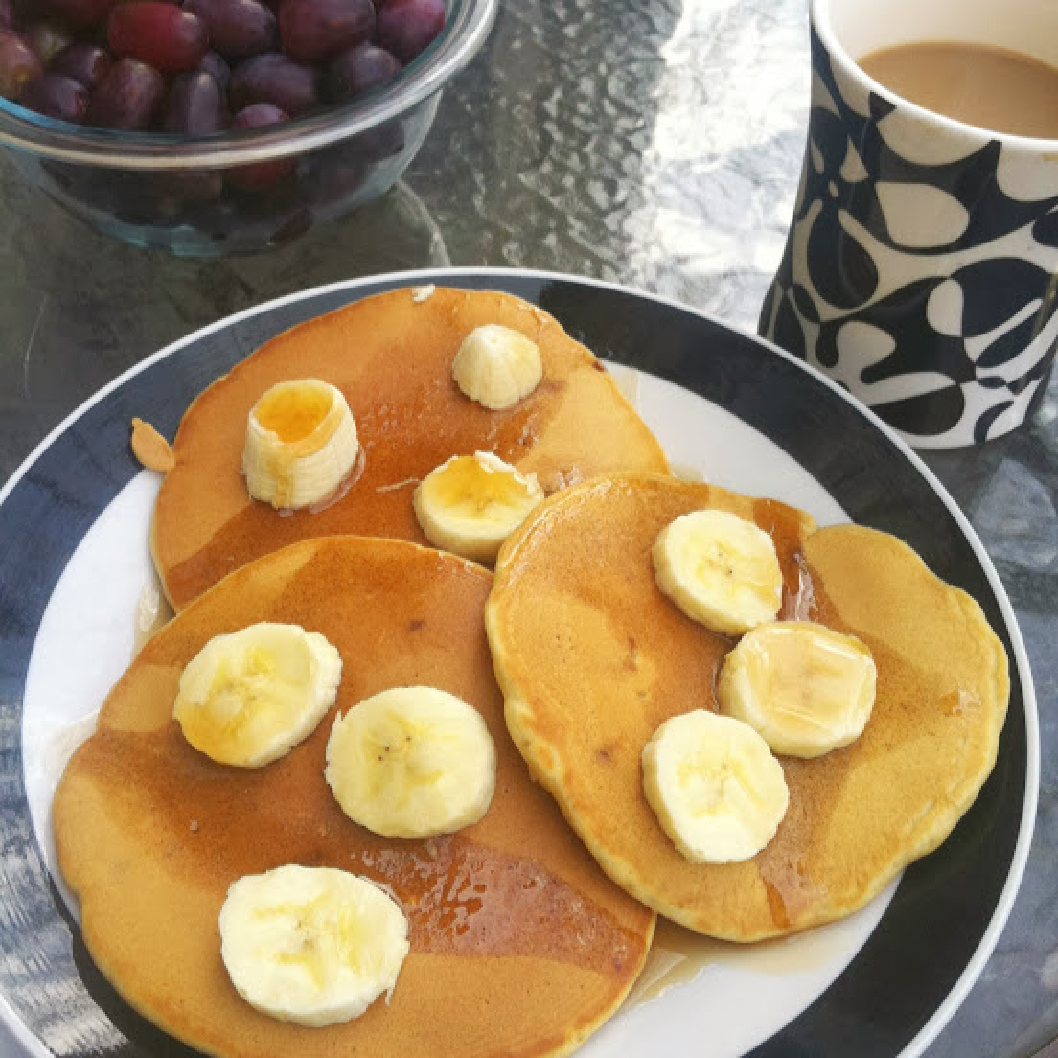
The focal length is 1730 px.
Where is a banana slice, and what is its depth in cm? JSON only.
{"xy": [311, 943], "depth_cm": 34.0}
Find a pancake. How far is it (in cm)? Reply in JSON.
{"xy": [671, 664], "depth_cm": 38.2}
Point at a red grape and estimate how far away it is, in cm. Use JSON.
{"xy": [275, 83], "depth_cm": 43.6}
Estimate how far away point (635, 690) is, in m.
0.377
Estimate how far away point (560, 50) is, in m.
0.582
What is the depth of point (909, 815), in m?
0.368
